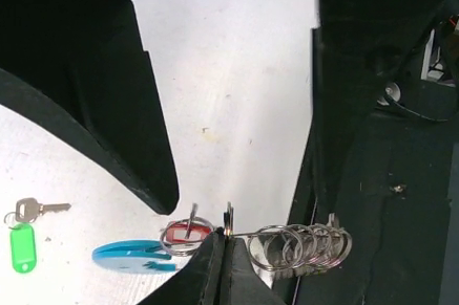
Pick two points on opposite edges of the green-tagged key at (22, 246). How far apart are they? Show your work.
Real size: about 4.8 cm
Endpoints: (21, 223), (25, 272)
Apparent size = sqrt((25 - 21)^2 + (272 - 223)^2) = 49 px
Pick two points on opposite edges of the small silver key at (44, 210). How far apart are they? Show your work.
Real size: about 5.1 cm
Endpoints: (16, 210), (66, 210)
Apparent size = 66 - 16 = 50 px
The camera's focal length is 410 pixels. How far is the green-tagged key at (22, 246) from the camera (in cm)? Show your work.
Distance from the camera = focal length * real size / apparent size = 410 * 4.8 / 49 = 40.2 cm
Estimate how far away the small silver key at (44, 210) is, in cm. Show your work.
Distance from the camera = focal length * real size / apparent size = 410 * 5.1 / 50 = 41.8 cm
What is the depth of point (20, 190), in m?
0.414
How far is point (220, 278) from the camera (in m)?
0.101
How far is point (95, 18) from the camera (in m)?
0.121
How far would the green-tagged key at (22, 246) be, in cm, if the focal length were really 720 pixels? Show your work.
Distance from the camera = focal length * real size / apparent size = 720 * 4.8 / 49 = 70.5 cm
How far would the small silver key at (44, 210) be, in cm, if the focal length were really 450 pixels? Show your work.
Distance from the camera = focal length * real size / apparent size = 450 * 5.1 / 50 = 45.9 cm
